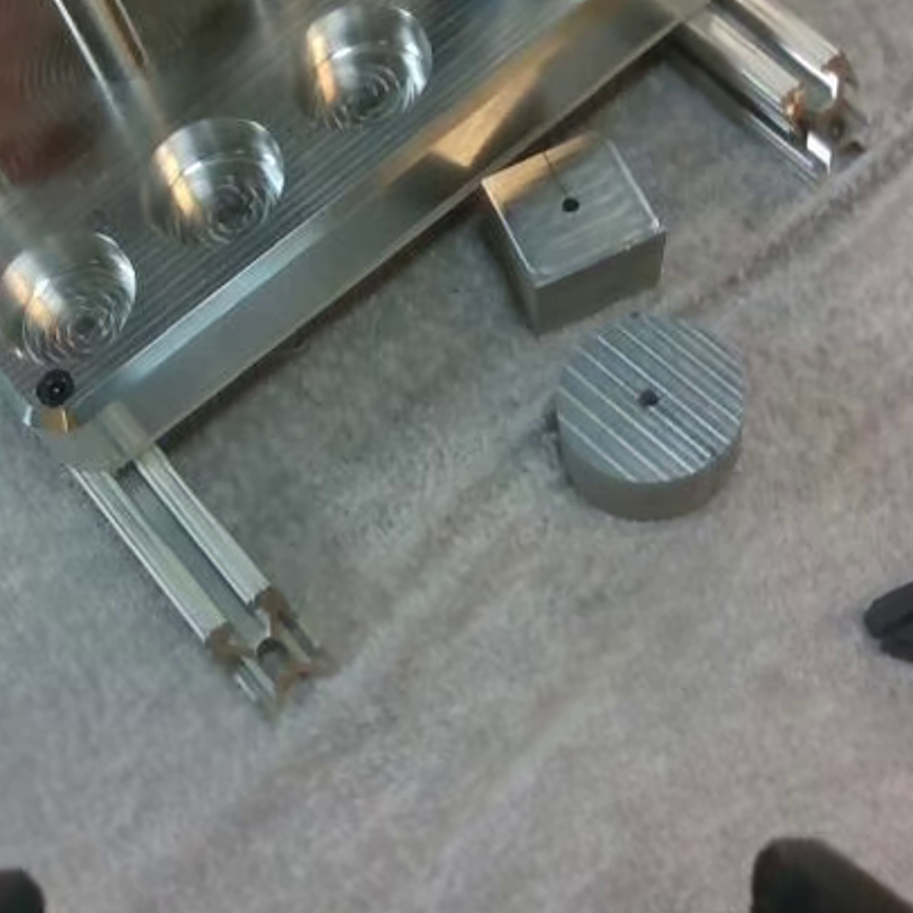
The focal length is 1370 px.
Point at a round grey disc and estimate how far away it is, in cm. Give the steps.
Location: (653, 396)
Endpoints: (649, 315), (649, 518)
Size in pixels = 518 - 315 = 203 px
Physical size ≈ 5.5 cm
Depth = focal length · physical size / size in pixels = 1370 · 5.5 / 203 = 37.1 cm
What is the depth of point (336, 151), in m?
0.376
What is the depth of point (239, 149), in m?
0.383
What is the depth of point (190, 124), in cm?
38.8
